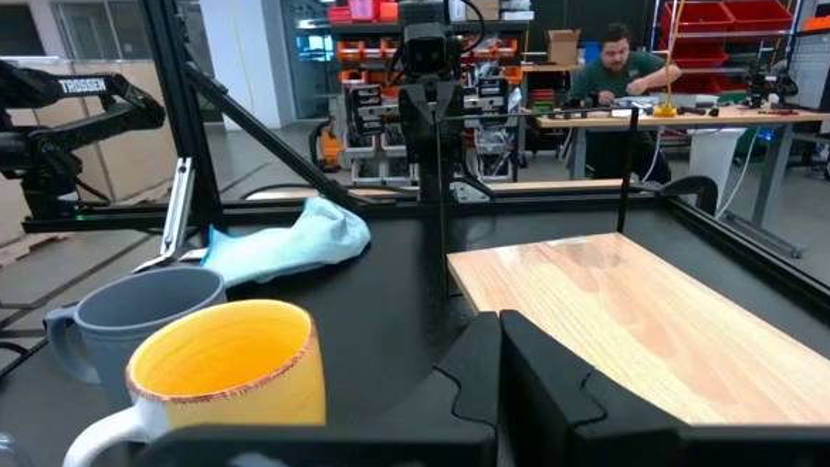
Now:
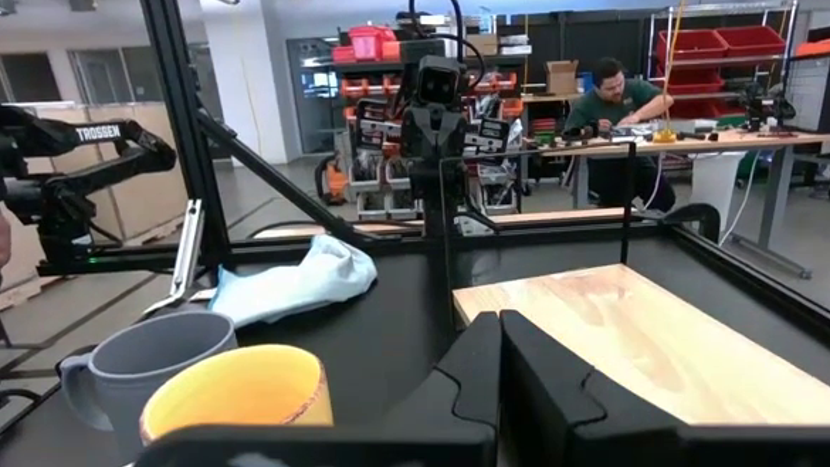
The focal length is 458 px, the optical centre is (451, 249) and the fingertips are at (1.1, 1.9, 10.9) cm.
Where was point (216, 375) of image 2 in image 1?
[202, 328]
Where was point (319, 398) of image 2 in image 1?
[310, 353]
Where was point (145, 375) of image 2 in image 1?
[131, 328]
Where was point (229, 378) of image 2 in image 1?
[215, 332]
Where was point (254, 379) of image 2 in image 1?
[241, 334]
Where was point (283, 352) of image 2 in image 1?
[271, 307]
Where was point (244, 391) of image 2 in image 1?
[231, 345]
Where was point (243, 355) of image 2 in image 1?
[230, 309]
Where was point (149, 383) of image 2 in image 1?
[136, 337]
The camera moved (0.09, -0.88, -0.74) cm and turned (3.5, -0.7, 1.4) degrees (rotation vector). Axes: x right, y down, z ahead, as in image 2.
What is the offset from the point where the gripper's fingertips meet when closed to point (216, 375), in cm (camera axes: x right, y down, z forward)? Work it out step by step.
In image 1: (202, 328)
Lens distortion: small
With the camera's turn undone = (202, 328) rotated by (-3.5, 0.7, -1.4) degrees = (208, 363)
Disparity in y = 363 - 375 = -12 px
Pixels from centre = 363 - 249 = 114 px
Depth = (focal length * move down - pixels from centre * move ahead) / disparity = (458 * (-0.88) - 114 * (-0.74)) / (-12) = (-403.04 - (-84.36)) / (-12) = -318.68 / (-12) = 26.6 cm
Right of the camera ~ -13.8 cm
Down from the camera ~ 7.4 cm
From the fingertips = (right, down, depth) - fingertips = (-13.8, 7.4, 26.6) - (1.1, 1.9, 10.9) = (-14.9, 5.5, 15.7) cm
If I closed now, would that point be between the fingertips? no
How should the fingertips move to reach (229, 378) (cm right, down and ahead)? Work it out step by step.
In image 1: (215, 332)
Lens distortion: small
With the camera's turn undone = (215, 332) rotated by (-3.5, 0.7, -1.4) degrees = (221, 366)
Disparity in y = 366 - 378 = -12 px
Pixels from centre = 366 - 249 = 117 px
Depth = (focal length * move down - pixels from centre * move ahead) / disparity = (458 * (-0.88) - 117 * (-0.74)) / (-12) = (-403.04 - (-86.58)) / (-12) = -316.46 / (-12) = 26.4 cm
Right of the camera ~ -12.9 cm
Down from the camera ~ 7.5 cm
From the fingertips = (right, down, depth) - fingertips = (-12.9, 7.5, 26.4) - (1.1, 1.9, 10.9) = (-14.0, 5.6, 15.5) cm
If I closed now, would that point be between the fingertips? no
